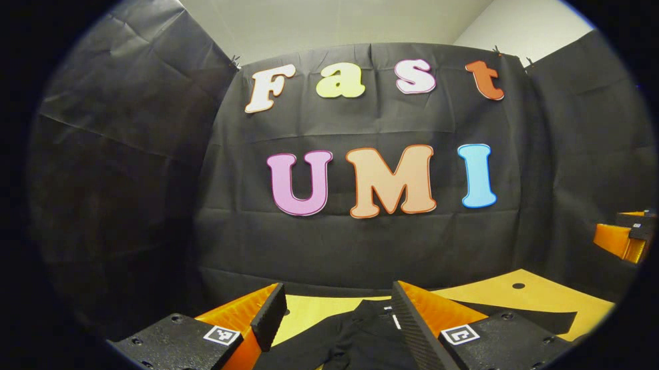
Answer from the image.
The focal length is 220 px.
How far into the scene is pixel (201, 219), counting from the camera in cm?
It's 83.1 cm away.

Quick one: depth of pixel (489, 101) in cm?
67.4 cm from the camera.

Pixel (386, 217) vs pixel (372, 304), which is nearer the lens?
Closer: pixel (372, 304)

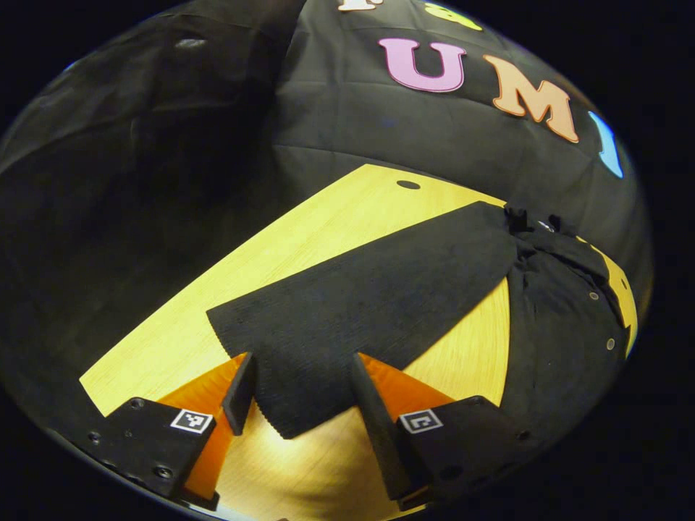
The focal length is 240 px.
How far into the scene is the wooden table at (307, 239), counting from the camera in cm?
It's 23.2 cm away.

Quick one: depth of pixel (276, 322) in cm?
14.7 cm from the camera.

Pixel (196, 122) vs pixel (371, 166), which is nearer the lens?
Closer: pixel (196, 122)

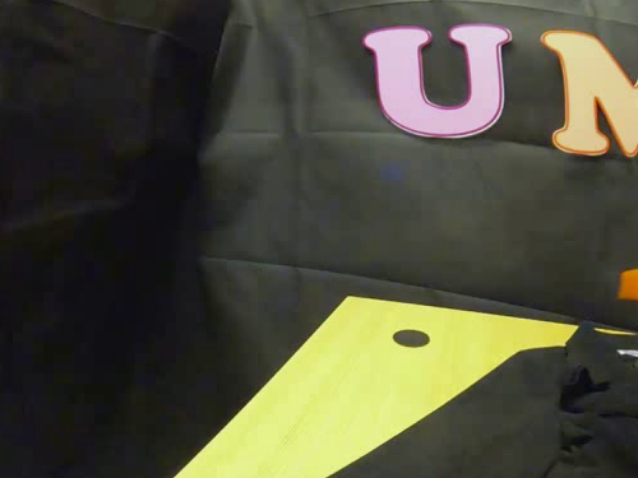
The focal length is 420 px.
How far into the scene is the table at (324, 389), counting from the camera in cm?
It's 38.0 cm away.

Quick one: depth of pixel (563, 209) in cm?
65.1 cm from the camera.

Pixel (530, 358) vs pixel (226, 343), which is nearer the lens?
Closer: pixel (530, 358)

